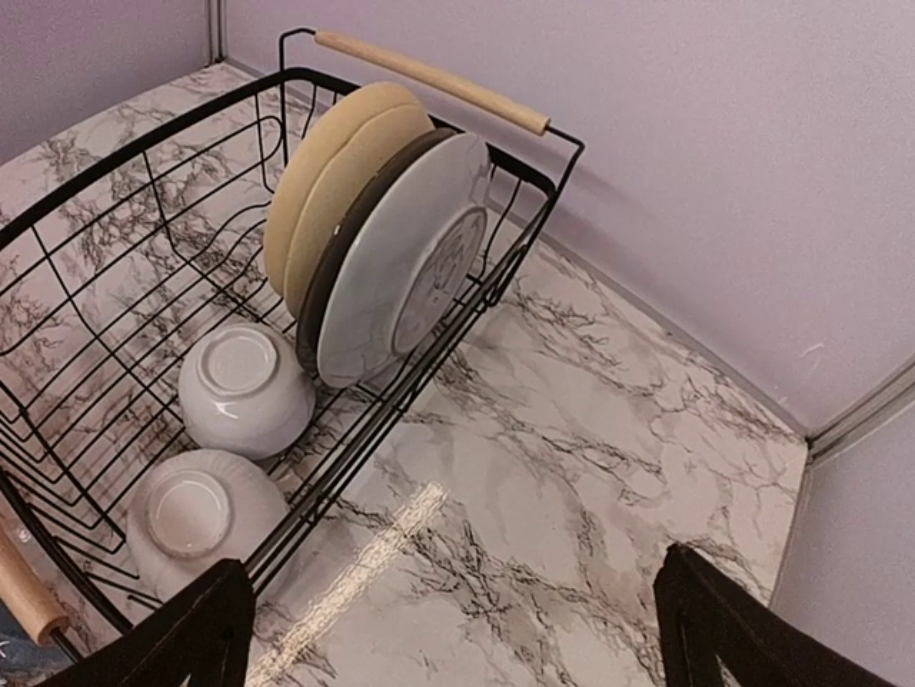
[request] Tell me the sideways offset of the white bowl at <246, 394> relative to the end effector. Report lengths in cm.
[reply] 13.8 centimetres to the left
[request] Is the white bowl at <246, 394> beyond where the jaws end up after a 10 centimetres advance along their pointing direction? Write 1 for yes and 0 for no.
[reply] 1
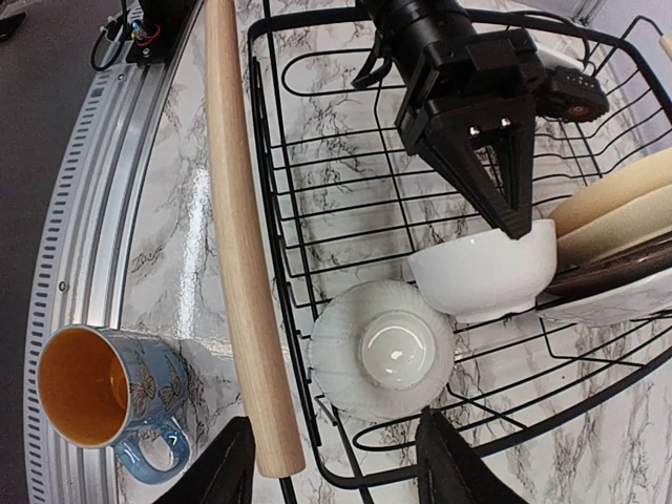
[request] Tell me the sideways offset of the blue patterned mug at <110, 383> relative to the end effector. Report lengths in cm.
[reply] 20.4 centimetres to the left
[request] Is the white bowl at <481, 277> beyond where the jaws end up after a 6 centimetres advance along their pointing direction? Write 1 for yes and 0 for no.
[reply] 1
